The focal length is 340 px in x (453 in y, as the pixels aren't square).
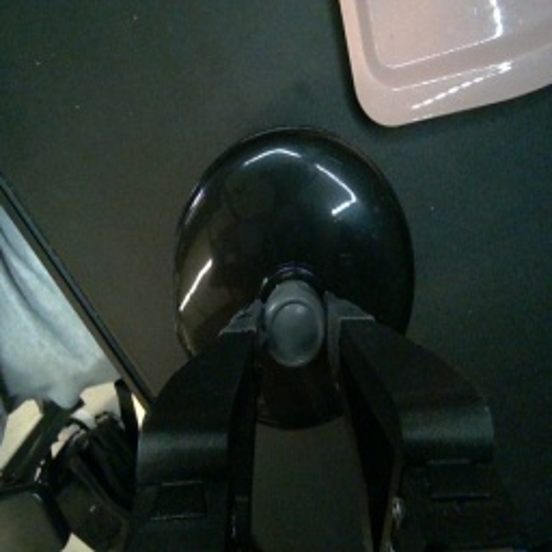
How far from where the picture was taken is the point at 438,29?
0.156 m

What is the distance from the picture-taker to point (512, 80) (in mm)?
150

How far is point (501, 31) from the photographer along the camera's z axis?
15.2 centimetres

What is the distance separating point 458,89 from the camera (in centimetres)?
15.5

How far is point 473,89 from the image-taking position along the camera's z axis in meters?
0.154

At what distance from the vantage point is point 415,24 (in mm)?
157

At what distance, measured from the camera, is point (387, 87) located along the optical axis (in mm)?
162
